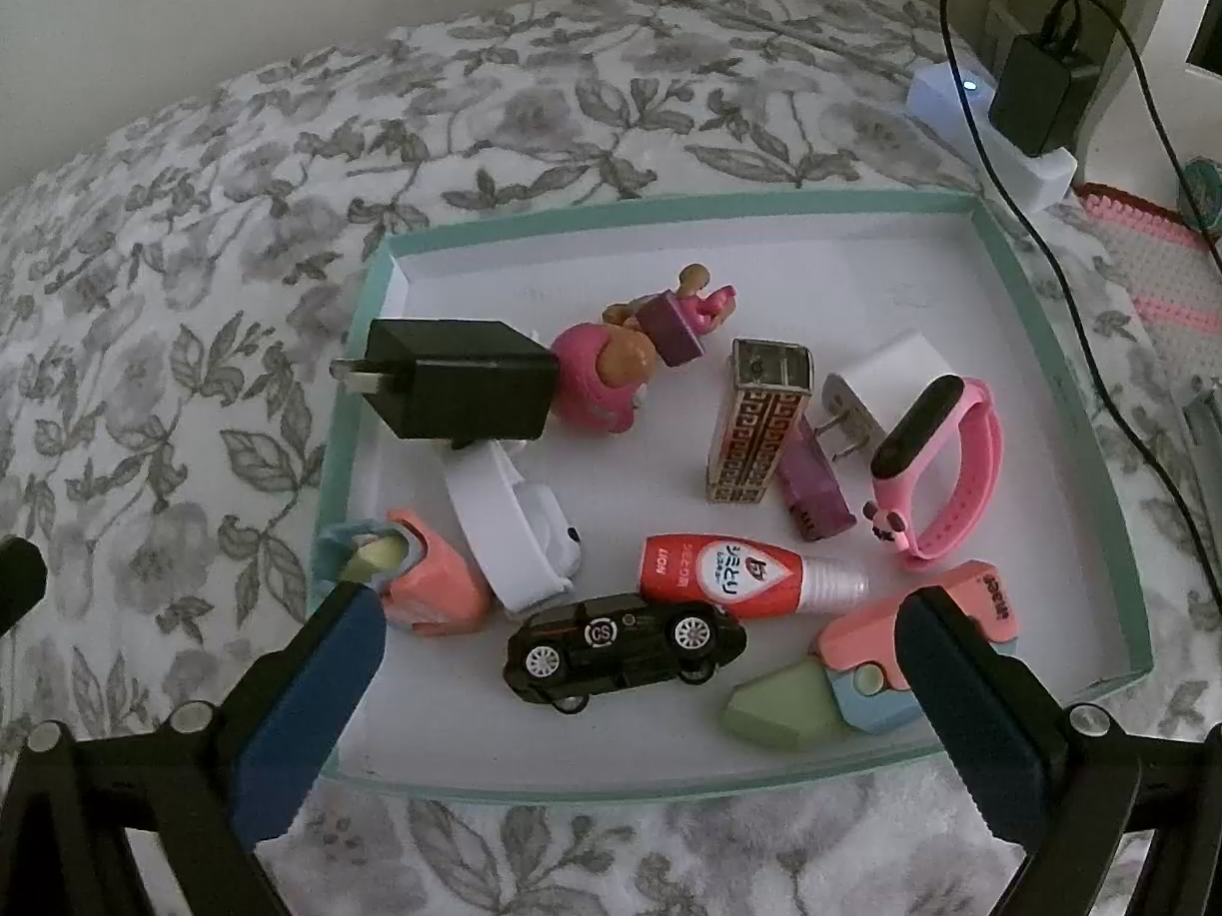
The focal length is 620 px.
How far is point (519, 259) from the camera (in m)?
0.279
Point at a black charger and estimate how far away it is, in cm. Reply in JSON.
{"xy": [463, 376], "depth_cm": 17.1}
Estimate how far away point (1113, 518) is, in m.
0.177
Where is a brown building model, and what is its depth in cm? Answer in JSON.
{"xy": [757, 433], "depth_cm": 17.0}
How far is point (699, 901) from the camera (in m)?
0.152
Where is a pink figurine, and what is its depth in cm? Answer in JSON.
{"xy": [604, 372], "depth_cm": 20.8}
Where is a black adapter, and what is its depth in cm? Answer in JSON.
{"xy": [1042, 95], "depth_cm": 24.2}
